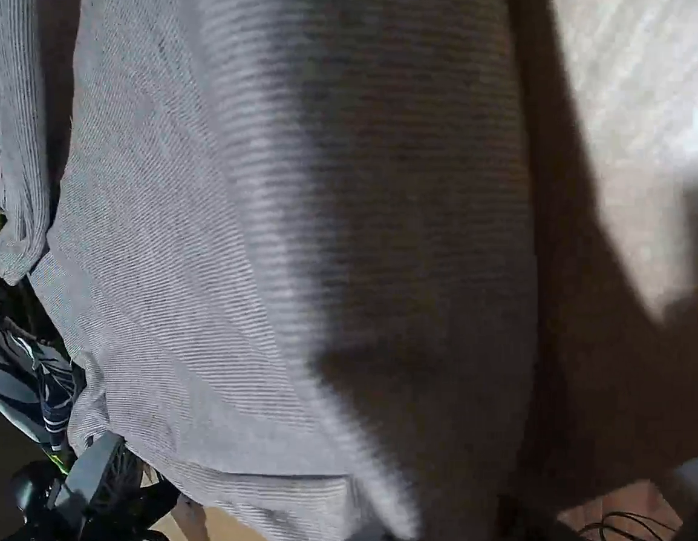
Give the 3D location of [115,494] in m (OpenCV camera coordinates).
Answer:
(-0.166, 0.153, 0.413)

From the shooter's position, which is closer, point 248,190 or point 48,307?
point 248,190

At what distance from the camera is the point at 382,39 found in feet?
0.24

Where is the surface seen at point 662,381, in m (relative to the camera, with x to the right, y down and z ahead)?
(0.045, 0.016, 0.079)

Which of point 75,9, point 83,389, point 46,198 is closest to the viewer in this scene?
point 75,9

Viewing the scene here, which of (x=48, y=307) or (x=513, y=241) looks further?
(x=48, y=307)

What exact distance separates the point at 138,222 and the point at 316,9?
16.6cm

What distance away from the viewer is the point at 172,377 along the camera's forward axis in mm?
248

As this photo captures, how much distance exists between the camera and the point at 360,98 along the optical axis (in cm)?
7.5

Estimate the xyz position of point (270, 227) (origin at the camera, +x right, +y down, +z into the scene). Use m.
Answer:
(-0.011, -0.006, 0.079)

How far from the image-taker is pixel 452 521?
0.268 feet

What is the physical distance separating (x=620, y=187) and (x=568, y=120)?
0.038 feet

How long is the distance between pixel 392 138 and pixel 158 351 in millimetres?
203

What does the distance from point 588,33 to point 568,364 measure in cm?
5.1

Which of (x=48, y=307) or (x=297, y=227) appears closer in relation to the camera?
(x=297, y=227)

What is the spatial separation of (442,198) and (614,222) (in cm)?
2.4

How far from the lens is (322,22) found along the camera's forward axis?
0.07 metres

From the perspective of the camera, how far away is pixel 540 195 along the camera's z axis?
0.09 m

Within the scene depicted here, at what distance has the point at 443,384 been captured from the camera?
82 millimetres

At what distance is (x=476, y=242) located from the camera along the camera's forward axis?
81mm

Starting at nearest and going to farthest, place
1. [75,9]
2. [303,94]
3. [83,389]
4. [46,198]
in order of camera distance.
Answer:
1. [303,94]
2. [75,9]
3. [46,198]
4. [83,389]

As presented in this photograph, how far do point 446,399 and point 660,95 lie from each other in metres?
0.05

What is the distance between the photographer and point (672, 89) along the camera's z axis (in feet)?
0.21
